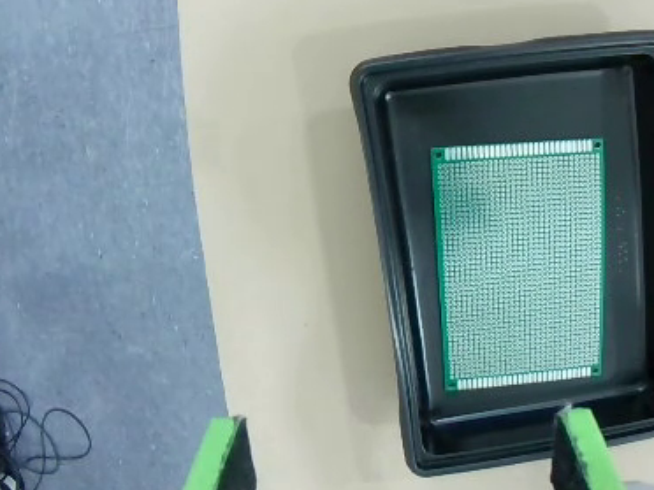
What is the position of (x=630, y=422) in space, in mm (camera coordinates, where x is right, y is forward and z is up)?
(145, 275, -87)

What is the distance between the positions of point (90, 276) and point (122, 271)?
0.248 feet

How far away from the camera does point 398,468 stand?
0.32 metres

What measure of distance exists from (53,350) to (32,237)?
0.25 meters

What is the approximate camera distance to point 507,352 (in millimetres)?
295

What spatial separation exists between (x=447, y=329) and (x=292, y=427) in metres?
0.10

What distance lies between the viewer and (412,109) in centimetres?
26.9

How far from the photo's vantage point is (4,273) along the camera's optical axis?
126.3 cm

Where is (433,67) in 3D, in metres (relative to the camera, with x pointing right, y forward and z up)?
(0.041, 0.241, 0.070)

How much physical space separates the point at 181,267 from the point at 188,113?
0.97 m

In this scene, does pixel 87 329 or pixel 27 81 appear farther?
pixel 87 329

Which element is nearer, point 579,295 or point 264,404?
point 579,295

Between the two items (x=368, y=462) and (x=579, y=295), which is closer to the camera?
(x=579, y=295)

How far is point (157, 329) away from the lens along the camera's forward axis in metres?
1.26

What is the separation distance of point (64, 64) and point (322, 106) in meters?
1.04

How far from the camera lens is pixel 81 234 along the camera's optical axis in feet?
4.01

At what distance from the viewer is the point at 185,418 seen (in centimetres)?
132.0

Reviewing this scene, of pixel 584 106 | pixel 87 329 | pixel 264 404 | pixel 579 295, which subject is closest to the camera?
pixel 584 106

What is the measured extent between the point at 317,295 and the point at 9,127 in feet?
3.67

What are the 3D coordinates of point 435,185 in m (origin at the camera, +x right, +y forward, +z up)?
(0.048, 0.277, 0.026)

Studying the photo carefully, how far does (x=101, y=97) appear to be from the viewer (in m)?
1.14

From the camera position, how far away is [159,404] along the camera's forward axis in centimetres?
131.7

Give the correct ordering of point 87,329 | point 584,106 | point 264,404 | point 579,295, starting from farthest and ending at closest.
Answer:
point 87,329, point 264,404, point 579,295, point 584,106
